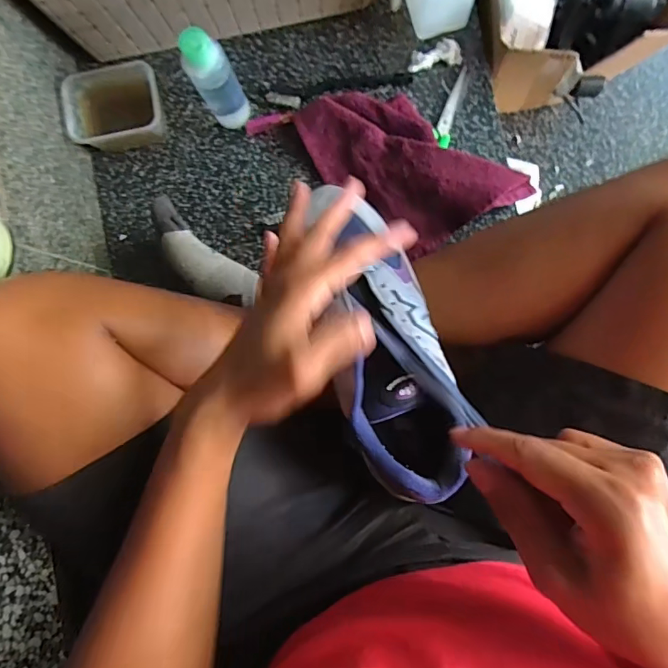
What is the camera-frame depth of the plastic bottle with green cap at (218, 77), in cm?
53.0
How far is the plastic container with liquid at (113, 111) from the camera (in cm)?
57.3
